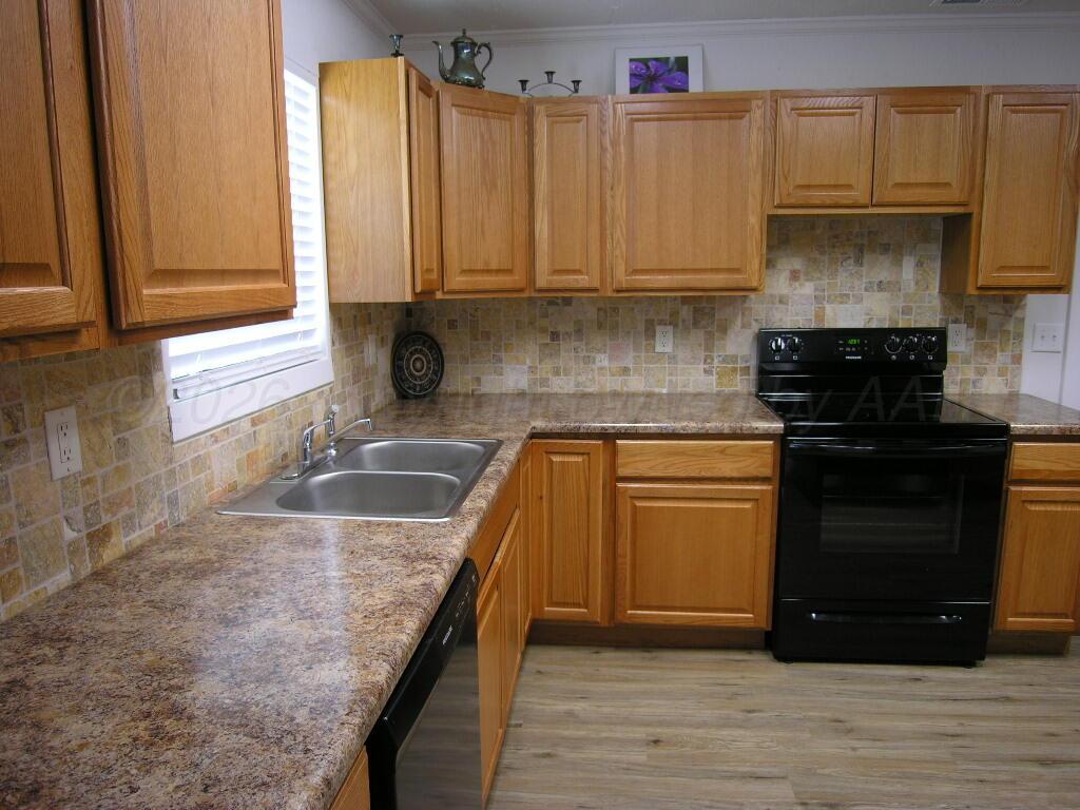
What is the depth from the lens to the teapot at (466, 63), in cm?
276.7
